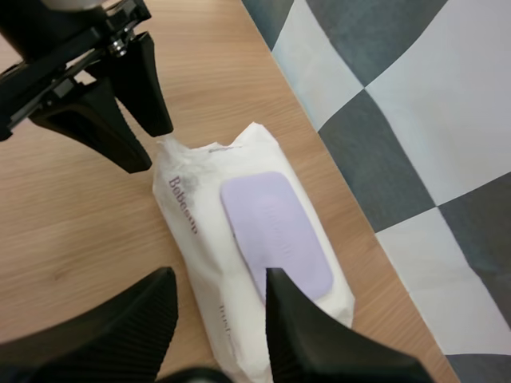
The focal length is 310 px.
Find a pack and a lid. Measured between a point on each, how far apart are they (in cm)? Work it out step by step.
Pack: at (192, 232), depth ≈ 24.1 cm
Lid: at (275, 232), depth ≈ 24.7 cm
Difference in the image plane ≈ 6.6 cm
Depth difference = 24.7 - 24.1 = 0.6 cm
Distance = √(difference in the image plane² + depth difference²) = √(6.6² + 0.6²) = 6.6 cm
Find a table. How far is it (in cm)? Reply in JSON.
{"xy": [81, 232], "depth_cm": 25.3}
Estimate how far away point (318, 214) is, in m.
0.368
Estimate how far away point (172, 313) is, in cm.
11.3
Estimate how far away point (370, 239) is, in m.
0.386
